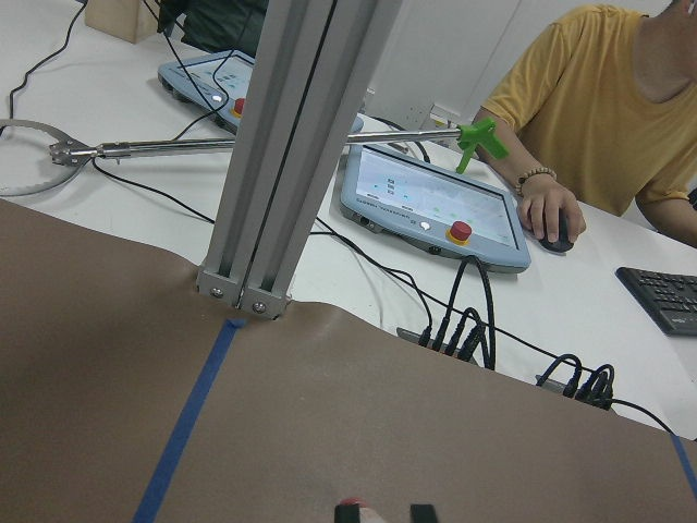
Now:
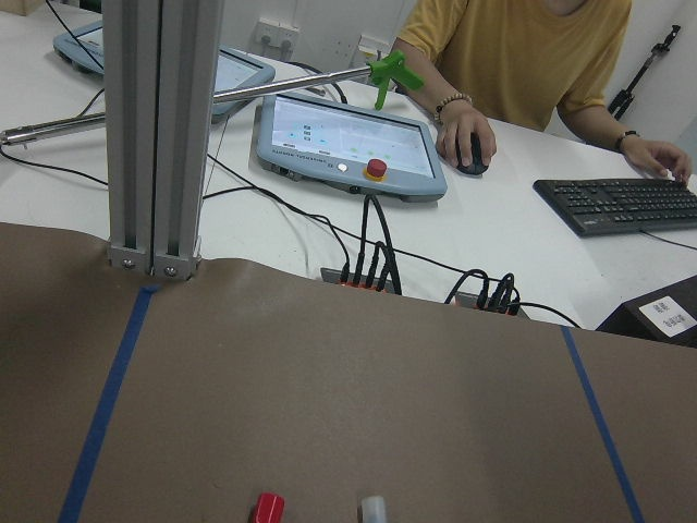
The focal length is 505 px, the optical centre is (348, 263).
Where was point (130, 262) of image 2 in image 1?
[219, 290]
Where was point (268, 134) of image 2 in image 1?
[353, 183]
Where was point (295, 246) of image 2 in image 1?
[370, 300]
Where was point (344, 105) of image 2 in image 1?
[429, 164]
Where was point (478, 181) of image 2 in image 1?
[561, 259]
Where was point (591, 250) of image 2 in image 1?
[680, 351]
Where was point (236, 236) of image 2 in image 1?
[312, 281]
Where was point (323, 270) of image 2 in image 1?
[400, 331]
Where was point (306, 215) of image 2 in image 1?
[384, 269]
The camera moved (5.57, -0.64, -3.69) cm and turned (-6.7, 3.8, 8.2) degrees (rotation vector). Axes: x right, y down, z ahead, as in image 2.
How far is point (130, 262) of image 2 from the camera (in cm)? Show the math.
In image 1: (219, 290)
Lens distortion: small
Without the rotation = (219, 290) rotated by (6.7, -3.8, -8.2) degrees = (184, 252)
Parallax in x = 184 - 130 = 54 px
Pixels from centre = 184 - 348 = -164 px
Depth = (focal length * move right - pixels from centre * move ahead) / parallax = (505 * 5.57 - (-164) * (-3.69)) / 54 = (2812.85 - 605.16) / 54 = 2207.69 / 54 = 40.9 cm
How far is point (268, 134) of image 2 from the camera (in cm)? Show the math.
In image 1: (353, 183)
Lens distortion: small
Without the rotation = (353, 183) rotated by (6.7, -3.8, -8.2) degrees = (303, 123)
Parallax in x = 303 - 268 = 35 px
Pixels from centre = 303 - 348 = -45 px
Depth = (focal length * move right - pixels from centre * move ahead) / parallax = (505 * 5.57 - (-45) * (-3.69)) / 35 = (2812.85 - 166.05) / 35 = 2646.8 / 35 = 75.6 cm
